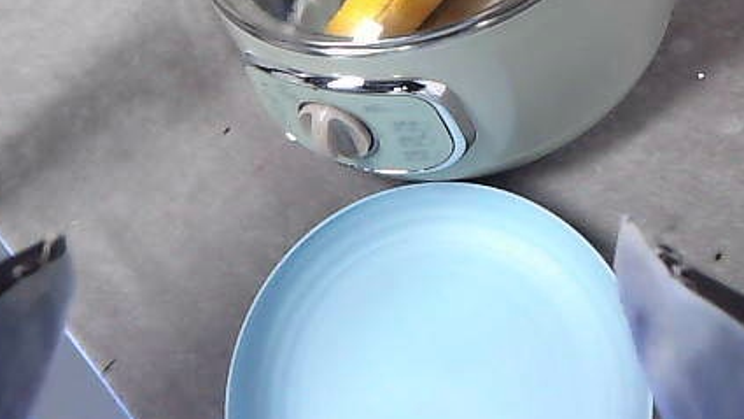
> If the image is split into two equal columns numbered 0 and 1 from the right, which holds the steamer at [564, 72], column 0 or column 1?
column 0
> Moving the steamer at [564, 72] which way, right or left, would make it more off-centre in the picture?
right
